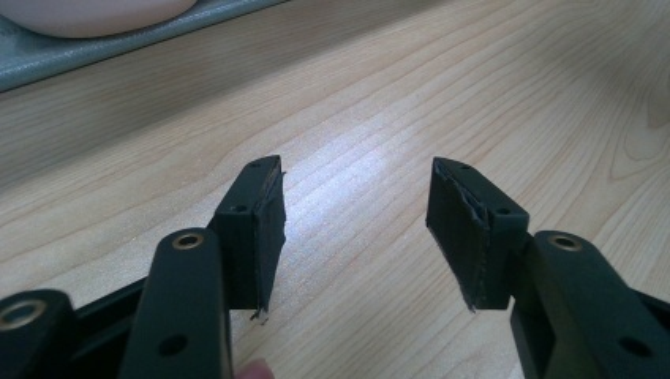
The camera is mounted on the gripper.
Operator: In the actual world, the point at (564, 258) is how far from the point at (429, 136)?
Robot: 4.8 in
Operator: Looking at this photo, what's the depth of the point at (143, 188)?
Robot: 5.3 in
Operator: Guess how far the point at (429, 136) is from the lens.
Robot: 7.1 in
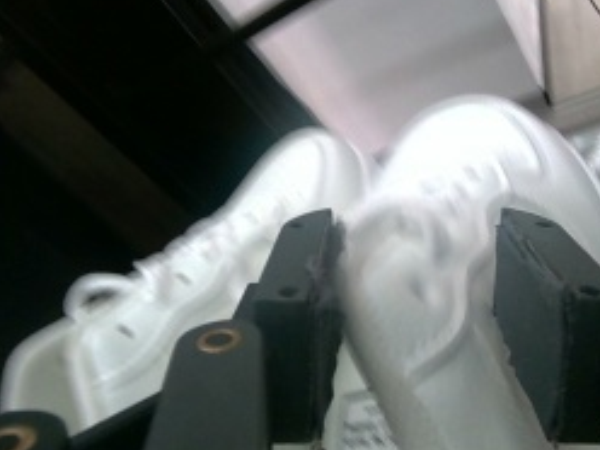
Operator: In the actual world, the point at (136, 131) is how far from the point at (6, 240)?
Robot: 15.3 in
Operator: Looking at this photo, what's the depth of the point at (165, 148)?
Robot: 55.9 in
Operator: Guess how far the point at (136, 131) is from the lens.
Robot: 54.9 in
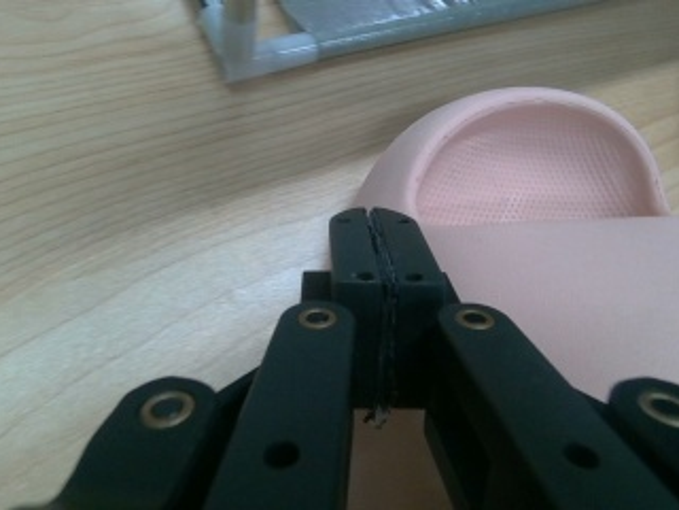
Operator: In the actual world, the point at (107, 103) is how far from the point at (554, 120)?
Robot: 5.6 in
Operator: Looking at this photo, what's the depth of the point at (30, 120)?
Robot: 5.6 in
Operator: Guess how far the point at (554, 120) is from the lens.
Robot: 5.5 in
